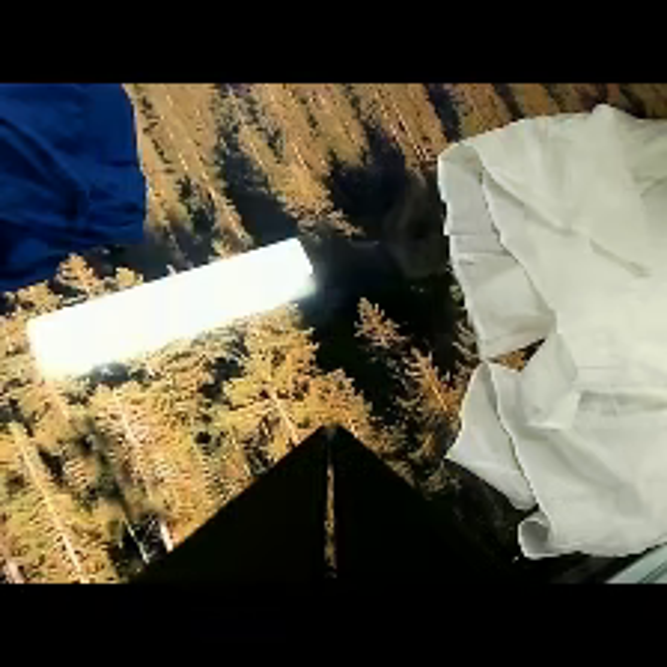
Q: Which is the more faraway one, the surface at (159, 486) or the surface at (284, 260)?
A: The surface at (284, 260).
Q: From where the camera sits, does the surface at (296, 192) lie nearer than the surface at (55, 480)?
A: No.
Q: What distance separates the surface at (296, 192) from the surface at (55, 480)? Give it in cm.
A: Approximately 32.6 cm.
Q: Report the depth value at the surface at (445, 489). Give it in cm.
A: Approximately 59.0 cm.
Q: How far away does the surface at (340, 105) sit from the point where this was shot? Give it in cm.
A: Approximately 70.8 cm.
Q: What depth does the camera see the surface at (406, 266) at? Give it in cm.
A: Approximately 66.1 cm.
